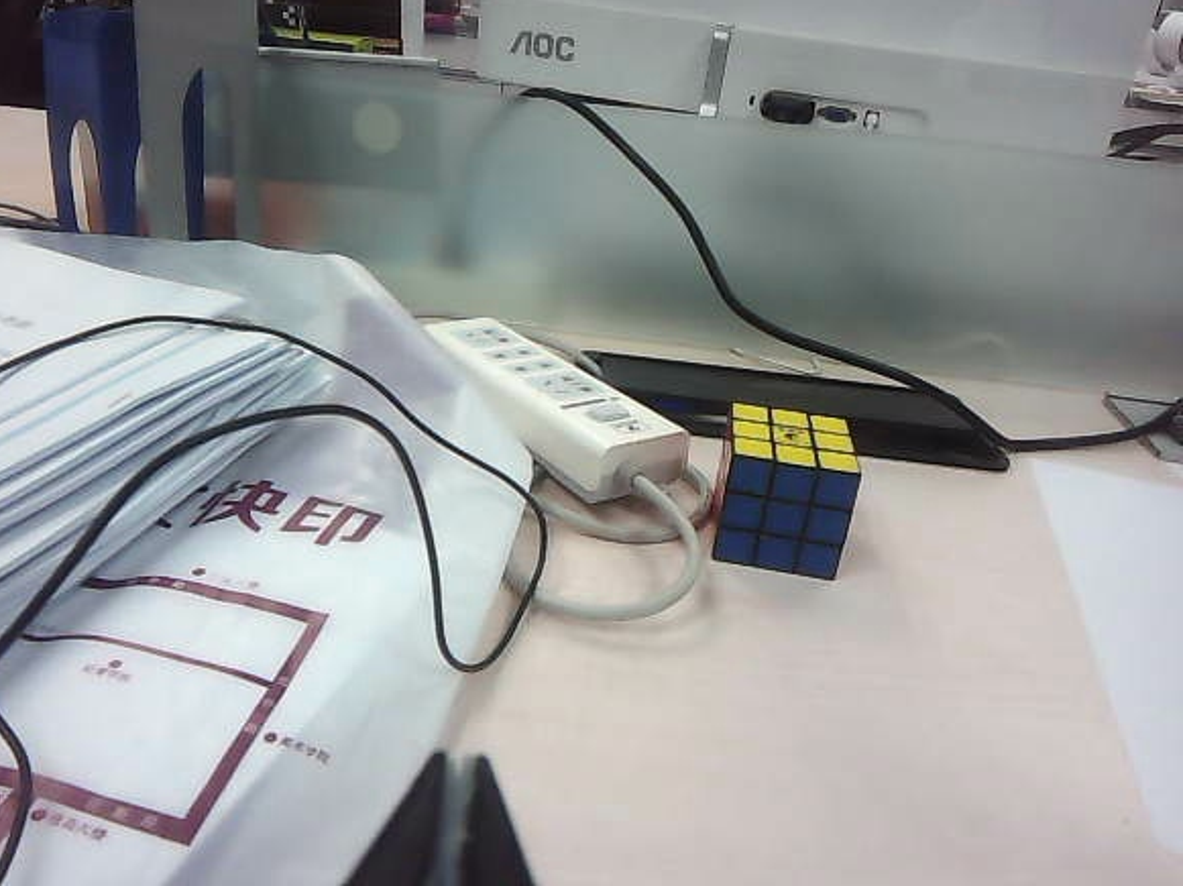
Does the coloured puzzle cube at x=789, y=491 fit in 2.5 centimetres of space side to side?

no

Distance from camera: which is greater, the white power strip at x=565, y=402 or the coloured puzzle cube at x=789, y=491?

the white power strip

